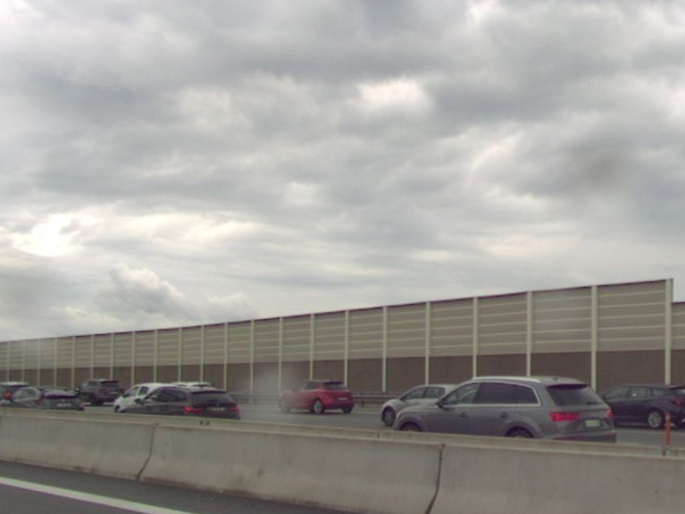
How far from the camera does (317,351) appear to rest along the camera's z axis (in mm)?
59324

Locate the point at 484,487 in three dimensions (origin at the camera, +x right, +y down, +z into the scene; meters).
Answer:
(1.35, 2.14, 8.31)

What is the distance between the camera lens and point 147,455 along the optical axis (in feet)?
44.3

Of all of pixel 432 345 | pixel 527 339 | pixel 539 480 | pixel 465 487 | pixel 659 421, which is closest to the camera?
pixel 539 480

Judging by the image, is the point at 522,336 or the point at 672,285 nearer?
the point at 672,285

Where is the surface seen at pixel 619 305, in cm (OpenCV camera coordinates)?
(1254, 203, 3918)

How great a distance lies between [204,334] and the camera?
240 ft

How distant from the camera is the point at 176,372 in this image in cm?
7658

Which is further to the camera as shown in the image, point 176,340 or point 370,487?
point 176,340

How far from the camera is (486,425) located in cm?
1640

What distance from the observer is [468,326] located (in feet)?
155

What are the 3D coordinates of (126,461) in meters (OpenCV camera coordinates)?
(-3.18, 3.00, 13.95)

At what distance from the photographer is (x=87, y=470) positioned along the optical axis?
579 inches

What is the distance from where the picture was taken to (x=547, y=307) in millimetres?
42537

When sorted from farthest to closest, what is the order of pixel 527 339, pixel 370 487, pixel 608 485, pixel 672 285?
pixel 527 339 → pixel 672 285 → pixel 370 487 → pixel 608 485

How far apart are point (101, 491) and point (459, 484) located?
6393 millimetres

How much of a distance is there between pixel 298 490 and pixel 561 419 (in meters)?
6.32

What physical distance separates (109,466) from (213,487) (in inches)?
122

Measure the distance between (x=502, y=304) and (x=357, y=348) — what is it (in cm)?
1296

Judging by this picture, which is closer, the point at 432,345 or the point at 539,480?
the point at 539,480

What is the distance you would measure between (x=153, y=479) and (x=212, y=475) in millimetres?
1439

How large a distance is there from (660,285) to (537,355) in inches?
301

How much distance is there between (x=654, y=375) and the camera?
37040 millimetres
